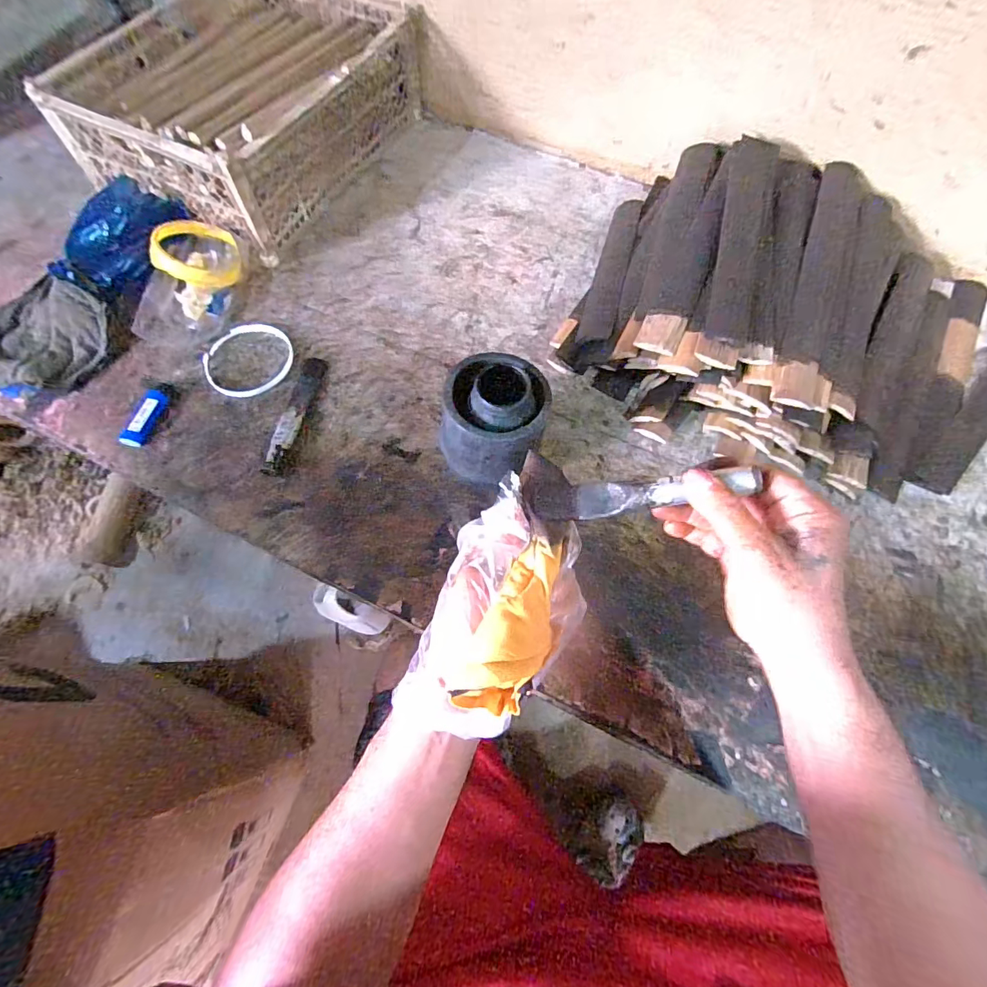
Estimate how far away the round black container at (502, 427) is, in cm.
47.5
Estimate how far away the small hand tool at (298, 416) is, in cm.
53.4
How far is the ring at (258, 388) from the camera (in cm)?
57.0
